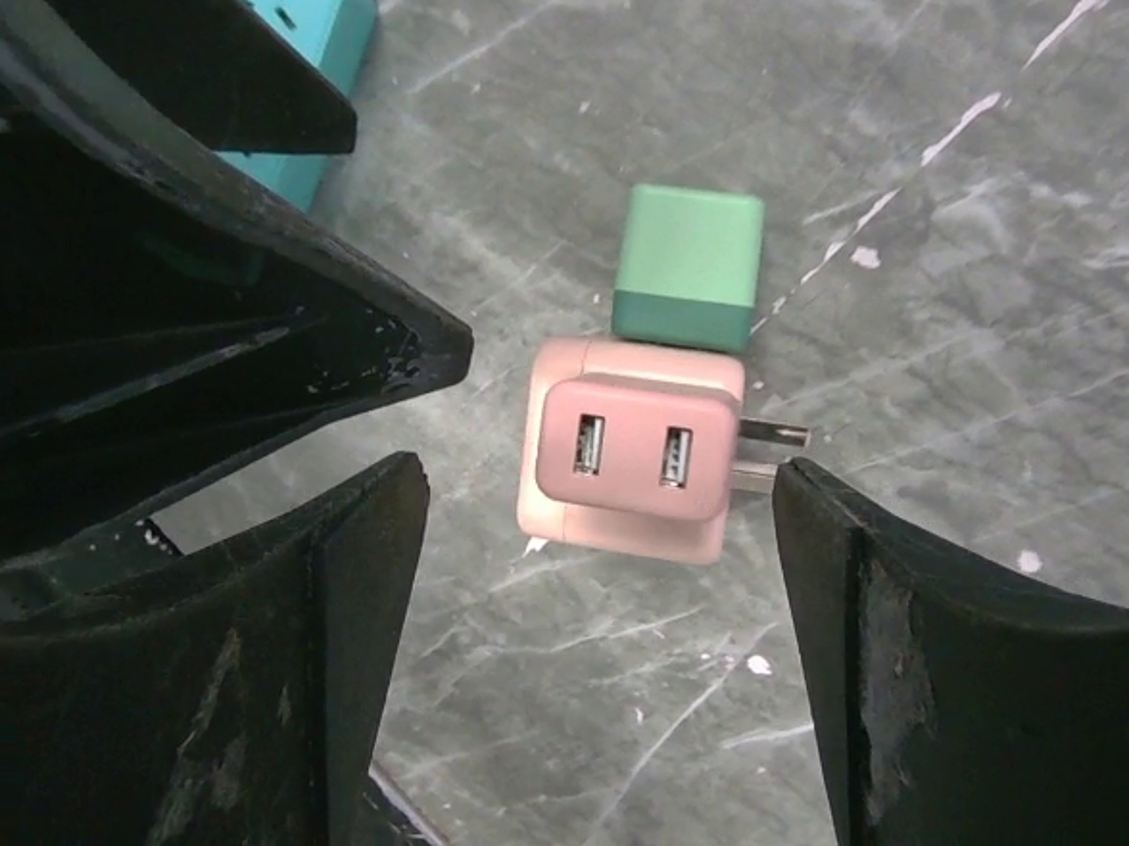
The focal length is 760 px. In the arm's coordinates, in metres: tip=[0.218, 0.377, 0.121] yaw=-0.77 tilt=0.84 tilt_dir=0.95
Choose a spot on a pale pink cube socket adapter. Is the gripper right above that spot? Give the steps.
Pale pink cube socket adapter: at (634, 424)
Spot straight below the gripper: (617, 461)
Gap right in the image ≈ 0.002 m
Gap up in the image ≈ 0.008 m
Image right, in the arm's axes = (cos(yaw), sin(yaw)) = (cos(-0.77), sin(-0.77)) = (0.718, -0.696)
Image up, in the arm's axes = (-sin(yaw), cos(yaw)) = (0.696, 0.718)
Move = gap right × image right + gap up × image up = 0.002 × (0.718, -0.696) + 0.008 × (0.696, 0.718) = (0.007, 0.004) m
New position = tip + move = (0.218, 0.377) + (0.007, 0.004) = (0.225, 0.381) m
Distance to move = √(0.007² + 0.004²) = 0.008 m
Lined up (within 0.02 m)? 0.008 < 0.02, so yes
